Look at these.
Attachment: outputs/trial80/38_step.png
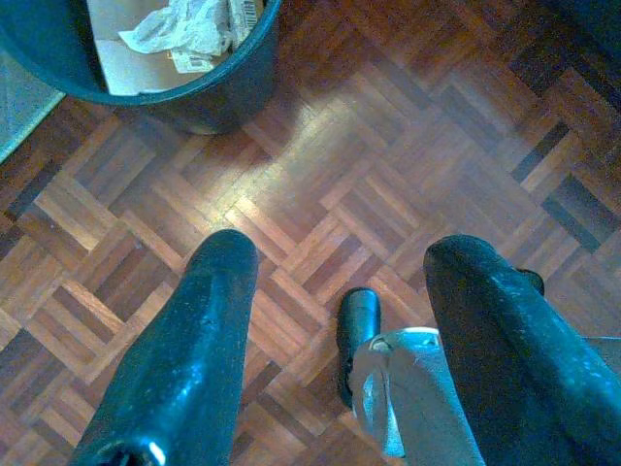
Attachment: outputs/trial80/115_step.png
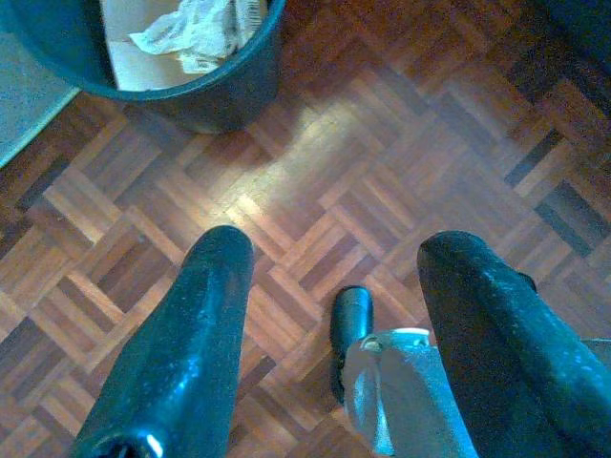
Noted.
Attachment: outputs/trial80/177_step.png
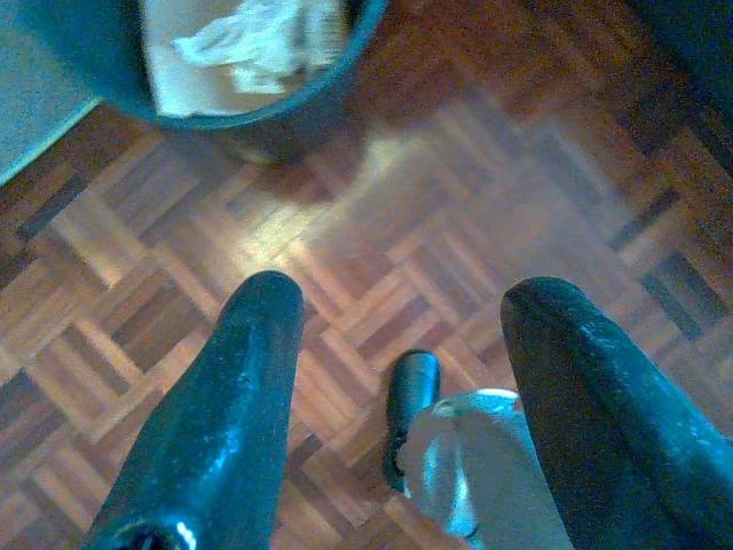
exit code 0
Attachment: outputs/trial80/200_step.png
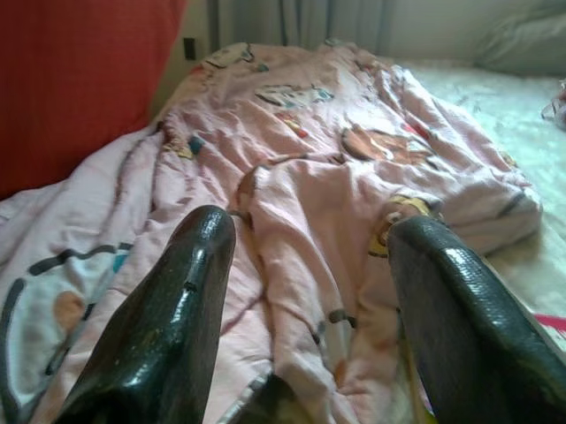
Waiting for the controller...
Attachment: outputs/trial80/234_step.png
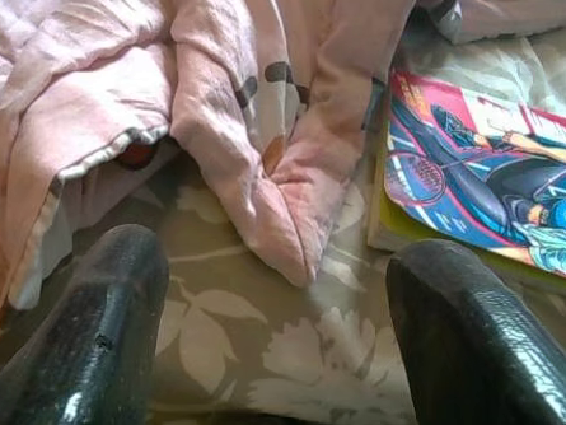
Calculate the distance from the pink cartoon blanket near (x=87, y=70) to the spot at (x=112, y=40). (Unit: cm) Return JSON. {"result_cm": 3}
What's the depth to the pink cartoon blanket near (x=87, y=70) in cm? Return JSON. {"result_cm": 25}
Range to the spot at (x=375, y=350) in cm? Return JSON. {"result_cm": 30}
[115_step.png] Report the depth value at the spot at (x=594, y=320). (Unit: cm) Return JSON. {"result_cm": 65}
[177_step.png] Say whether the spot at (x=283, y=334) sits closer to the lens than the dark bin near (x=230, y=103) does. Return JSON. {"result": true}
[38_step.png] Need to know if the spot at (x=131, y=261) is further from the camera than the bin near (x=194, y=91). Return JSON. {"result": true}
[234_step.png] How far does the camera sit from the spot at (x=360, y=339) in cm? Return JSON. {"result_cm": 30}
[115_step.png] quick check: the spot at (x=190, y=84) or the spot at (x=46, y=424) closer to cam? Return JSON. {"result": "spot at (x=190, y=84)"}
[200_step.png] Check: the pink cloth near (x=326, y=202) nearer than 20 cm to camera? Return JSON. {"result": false}
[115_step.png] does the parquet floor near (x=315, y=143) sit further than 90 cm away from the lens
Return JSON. {"result": false}
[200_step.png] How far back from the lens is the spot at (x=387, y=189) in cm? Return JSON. {"result_cm": 39}
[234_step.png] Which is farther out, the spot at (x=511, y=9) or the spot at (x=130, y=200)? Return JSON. {"result": "spot at (x=511, y=9)"}
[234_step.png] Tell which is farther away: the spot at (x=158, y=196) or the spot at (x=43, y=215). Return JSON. {"result": "spot at (x=158, y=196)"}
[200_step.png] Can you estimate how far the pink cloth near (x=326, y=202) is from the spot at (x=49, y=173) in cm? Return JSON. {"result_cm": 36}
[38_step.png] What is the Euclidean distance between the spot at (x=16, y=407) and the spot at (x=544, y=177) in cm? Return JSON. {"result_cm": 96}
